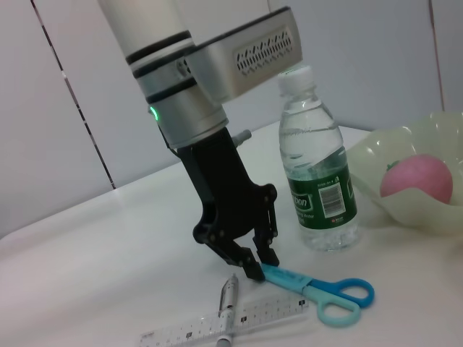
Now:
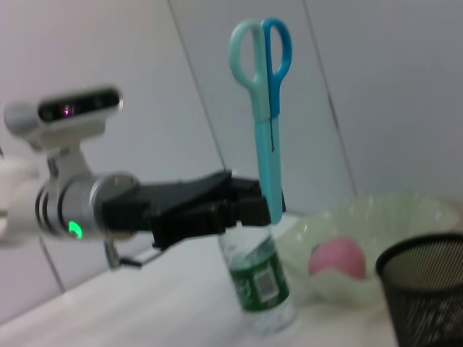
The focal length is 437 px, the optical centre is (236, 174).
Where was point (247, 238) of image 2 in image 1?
[315, 148]
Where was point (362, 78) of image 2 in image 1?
out of view
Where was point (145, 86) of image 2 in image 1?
out of view
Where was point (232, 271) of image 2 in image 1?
[292, 182]
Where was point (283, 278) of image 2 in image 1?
[352, 196]
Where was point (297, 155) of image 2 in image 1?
[377, 59]
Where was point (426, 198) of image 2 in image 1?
out of view
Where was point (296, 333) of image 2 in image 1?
[360, 256]
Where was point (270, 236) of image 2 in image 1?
[341, 147]
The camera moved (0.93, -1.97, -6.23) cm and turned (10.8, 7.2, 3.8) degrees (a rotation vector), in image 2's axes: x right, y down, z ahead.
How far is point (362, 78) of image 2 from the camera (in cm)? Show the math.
Same point in image 1: out of view, so can't triangulate
Estimated depth ≈ 56.8 cm
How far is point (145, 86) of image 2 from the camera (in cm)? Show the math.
Same point in image 1: out of view, so can't triangulate
Estimated depth ≈ 90.1 cm
